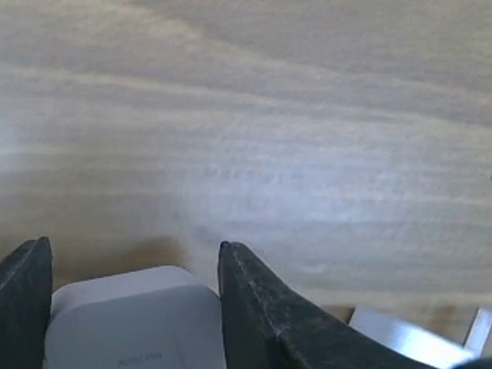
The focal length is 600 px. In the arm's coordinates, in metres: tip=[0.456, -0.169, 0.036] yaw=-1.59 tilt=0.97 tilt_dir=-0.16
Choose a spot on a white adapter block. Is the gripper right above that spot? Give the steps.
White adapter block: at (132, 339)
Spot straight below the gripper: (125, 251)
Offset right in the picture ≈ -0.003 m
Offset up in the picture ≈ -0.019 m
Picture right, in the arm's axes = (cos(yaw), sin(yaw)) = (cos(-1.59), sin(-1.59)) = (-0.019, -1.000)
Picture up, in the arm's axes = (-sin(yaw), cos(yaw)) = (1.000, -0.019)
Move = offset right × picture right + offset up × picture up = -0.003 × (-0.019, -1.000) + (-0.019) × (1.000, -0.019) = (-0.019, 0.003) m
Target = tip + move = (0.456, -0.169) + (-0.019, 0.003) = (0.437, -0.166) m
Distance to move = √((-0.019)² + 0.003²) = 0.019 m
Lined up (within 0.02 m)? 0.019 < 0.02, so yes
